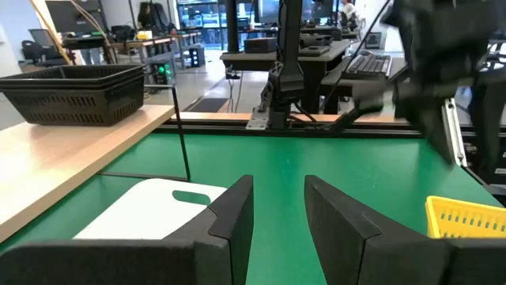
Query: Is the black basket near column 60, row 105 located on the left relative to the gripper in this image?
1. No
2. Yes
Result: 2
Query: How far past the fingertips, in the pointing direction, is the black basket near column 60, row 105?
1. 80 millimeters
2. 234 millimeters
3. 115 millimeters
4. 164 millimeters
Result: 2
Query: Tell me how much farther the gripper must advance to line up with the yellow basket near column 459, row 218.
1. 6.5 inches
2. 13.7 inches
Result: 1
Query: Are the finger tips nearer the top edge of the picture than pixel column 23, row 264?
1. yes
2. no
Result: 1
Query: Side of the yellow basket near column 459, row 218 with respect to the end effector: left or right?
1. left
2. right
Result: 2
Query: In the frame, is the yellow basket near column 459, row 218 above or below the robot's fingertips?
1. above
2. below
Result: 2
